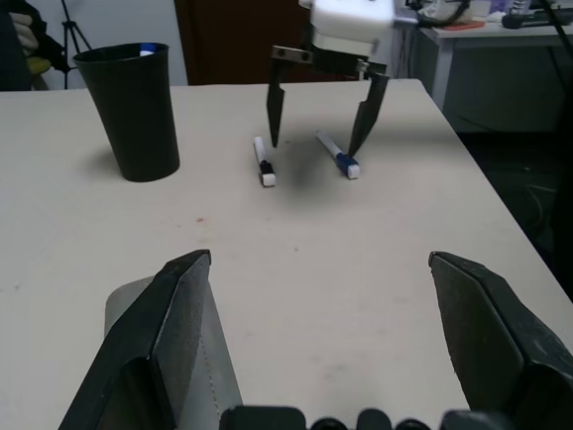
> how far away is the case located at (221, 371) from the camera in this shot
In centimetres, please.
17.6 cm
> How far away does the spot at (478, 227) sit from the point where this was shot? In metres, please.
0.292 m
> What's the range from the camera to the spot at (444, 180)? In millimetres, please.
353 mm
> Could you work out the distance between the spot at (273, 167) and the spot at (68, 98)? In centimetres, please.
46.3 cm
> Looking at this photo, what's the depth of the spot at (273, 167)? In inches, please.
15.6 in
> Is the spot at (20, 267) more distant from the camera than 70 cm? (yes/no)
No
